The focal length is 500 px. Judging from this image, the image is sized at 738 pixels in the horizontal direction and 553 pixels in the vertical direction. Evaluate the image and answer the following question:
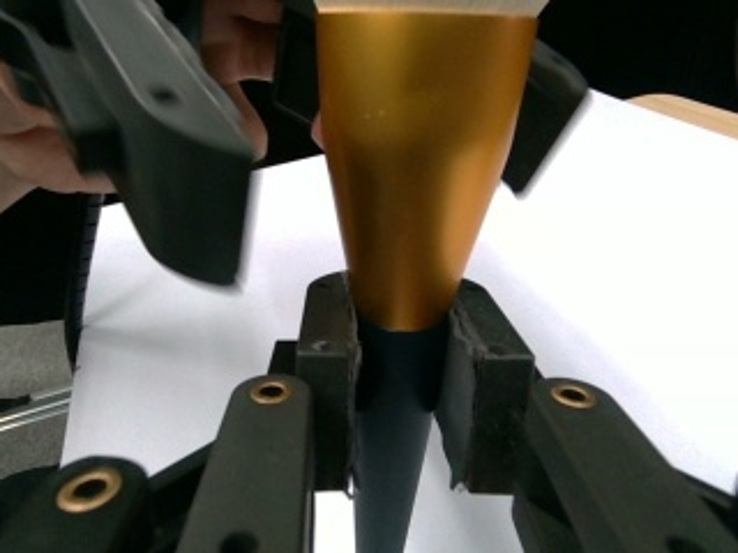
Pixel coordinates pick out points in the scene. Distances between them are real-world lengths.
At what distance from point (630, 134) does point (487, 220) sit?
188mm

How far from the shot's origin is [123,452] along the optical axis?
0.739 ft

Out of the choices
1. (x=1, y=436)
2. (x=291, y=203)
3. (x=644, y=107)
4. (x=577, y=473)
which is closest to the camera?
(x=577, y=473)

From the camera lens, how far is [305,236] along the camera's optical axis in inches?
14.11

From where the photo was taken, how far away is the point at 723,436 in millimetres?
206

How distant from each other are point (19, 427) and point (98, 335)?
1102mm

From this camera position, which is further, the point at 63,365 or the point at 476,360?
the point at 63,365

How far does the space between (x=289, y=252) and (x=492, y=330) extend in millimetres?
278

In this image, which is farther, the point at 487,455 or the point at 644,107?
the point at 644,107

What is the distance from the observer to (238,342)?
0.910 ft

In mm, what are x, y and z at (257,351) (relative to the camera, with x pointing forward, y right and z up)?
(269, -61, -41)

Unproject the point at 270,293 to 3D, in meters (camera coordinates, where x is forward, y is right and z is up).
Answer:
(0.309, -0.061, -0.011)

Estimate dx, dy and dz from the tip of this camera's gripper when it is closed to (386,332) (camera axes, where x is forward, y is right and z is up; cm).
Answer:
(-3.0, 0.0, -0.3)

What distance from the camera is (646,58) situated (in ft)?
3.73

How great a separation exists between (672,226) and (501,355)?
31.1cm

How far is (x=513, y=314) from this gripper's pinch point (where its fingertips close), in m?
0.18

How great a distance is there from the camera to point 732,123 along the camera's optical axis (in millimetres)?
483

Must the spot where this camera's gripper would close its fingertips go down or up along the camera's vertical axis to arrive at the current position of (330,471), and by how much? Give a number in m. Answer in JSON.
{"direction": "down", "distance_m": 0.021}

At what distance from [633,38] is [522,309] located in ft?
3.56

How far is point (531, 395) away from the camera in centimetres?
6.8

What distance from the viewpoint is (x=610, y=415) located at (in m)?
0.06

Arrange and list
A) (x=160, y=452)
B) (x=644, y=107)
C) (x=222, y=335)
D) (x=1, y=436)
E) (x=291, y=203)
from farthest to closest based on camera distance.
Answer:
1. (x=1, y=436)
2. (x=644, y=107)
3. (x=291, y=203)
4. (x=222, y=335)
5. (x=160, y=452)

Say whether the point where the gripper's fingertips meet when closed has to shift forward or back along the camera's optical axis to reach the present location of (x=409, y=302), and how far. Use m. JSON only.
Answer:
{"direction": "back", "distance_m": 0.035}

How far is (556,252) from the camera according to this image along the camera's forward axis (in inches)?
12.43

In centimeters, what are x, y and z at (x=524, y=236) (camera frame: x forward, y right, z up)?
(33.3, 10.1, 2.6)

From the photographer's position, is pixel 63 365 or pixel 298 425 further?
pixel 63 365
